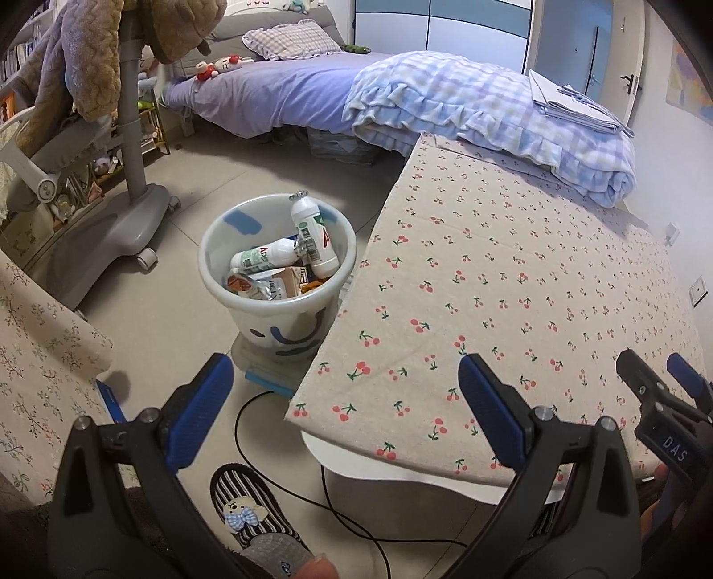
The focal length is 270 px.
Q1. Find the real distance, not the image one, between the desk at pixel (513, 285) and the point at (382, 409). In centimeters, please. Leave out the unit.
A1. 19.8

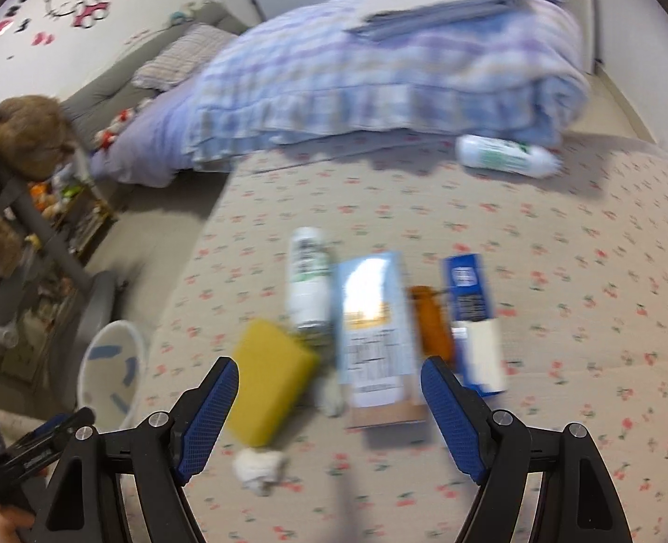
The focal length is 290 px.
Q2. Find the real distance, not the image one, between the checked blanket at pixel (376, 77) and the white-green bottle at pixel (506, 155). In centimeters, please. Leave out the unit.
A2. 16.4

